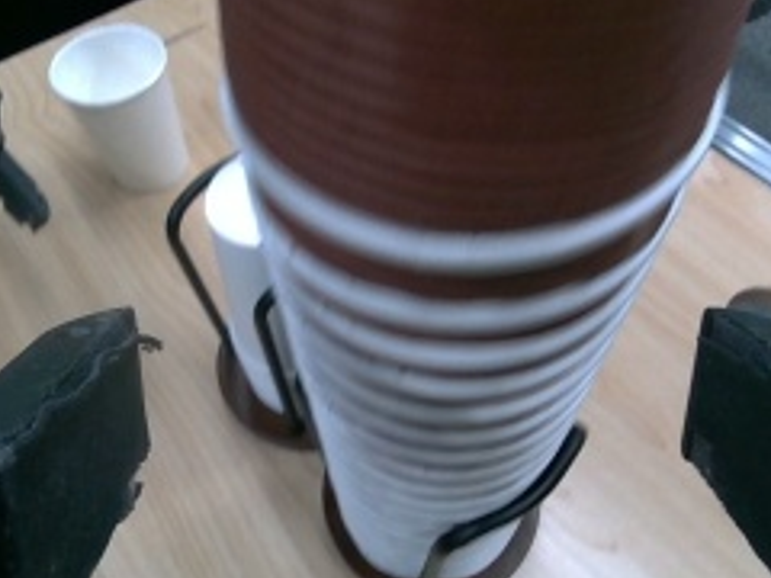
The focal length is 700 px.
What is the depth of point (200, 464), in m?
0.378
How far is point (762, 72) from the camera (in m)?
1.485
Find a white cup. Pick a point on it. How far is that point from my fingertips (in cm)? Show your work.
Where the fingertips would meet: pixel (413, 348), depth ~ 11.2 cm
White cup: pixel (107, 72), depth ~ 47.2 cm
Forward = object depth - fingertip depth = 47.2 - 11.2 = 36.0 cm
Right of the fingertips ~ -17.9 cm
Down from the fingertips ~ -16.7 cm
Distance = sqrt(forward**2 + right**2 + down**2) = sqrt(36.0**2 + (-17.9)**2 + (-16.7)**2) = 43.5 cm
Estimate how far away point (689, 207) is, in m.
0.451
